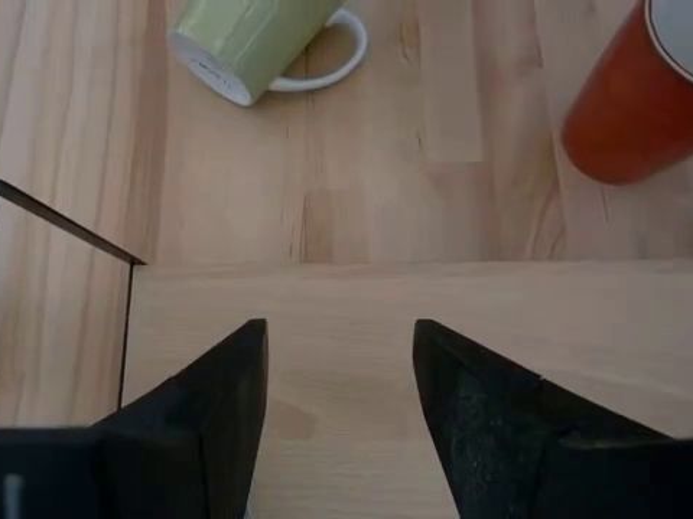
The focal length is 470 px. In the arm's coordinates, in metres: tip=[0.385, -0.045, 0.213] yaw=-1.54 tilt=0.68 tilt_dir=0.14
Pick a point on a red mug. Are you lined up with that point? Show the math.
Red mug: at (673, 91)
Going straight down, the gripper lands at: (353, 392)
Gap right in the image: about 0.168 m
Gap up in the image: about 0.143 m
Image right, in the arm's axes = (cos(yaw), sin(yaw)) = (cos(-1.54), sin(-1.54)) = (0.031, -1.000)
Image up, in the arm's axes = (-sin(yaw), cos(yaw)) = (1.000, 0.031)
Move = gap right * image right + gap up * image up = 0.168 * (0.031, -1.000) + 0.143 * (1.000, 0.031) = (0.148, -0.164) m
Target = tip + move = (0.385, -0.045) + (0.148, -0.164) = (0.533, -0.209) m
Distance to move = sqrt(0.148^2 + (-0.164)^2) = 0.221 m
Lined up (within 0.02 m)? 0.221 >= 0.02, so no
